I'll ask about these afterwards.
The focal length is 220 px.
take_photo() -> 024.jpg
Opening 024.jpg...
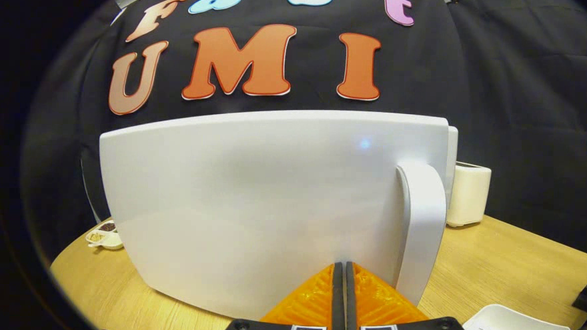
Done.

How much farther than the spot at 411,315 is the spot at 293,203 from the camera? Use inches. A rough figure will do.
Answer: 3 inches.
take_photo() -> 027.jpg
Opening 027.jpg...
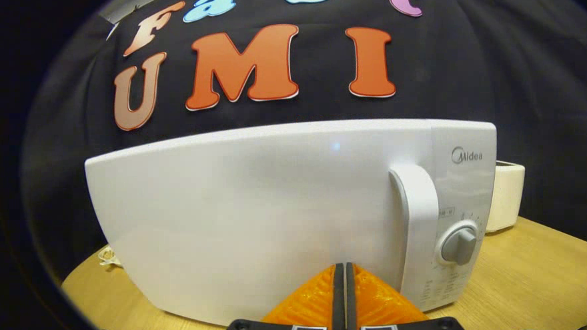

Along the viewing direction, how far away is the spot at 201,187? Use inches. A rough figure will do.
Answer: 6 inches.
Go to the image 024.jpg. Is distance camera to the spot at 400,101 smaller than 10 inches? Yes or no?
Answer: No.
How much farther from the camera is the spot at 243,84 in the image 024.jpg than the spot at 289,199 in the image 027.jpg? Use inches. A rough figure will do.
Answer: 20 inches.
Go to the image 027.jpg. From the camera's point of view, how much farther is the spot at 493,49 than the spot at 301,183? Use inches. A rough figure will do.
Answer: 11 inches.
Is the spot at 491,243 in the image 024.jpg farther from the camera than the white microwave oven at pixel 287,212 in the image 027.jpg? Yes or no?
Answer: Yes.
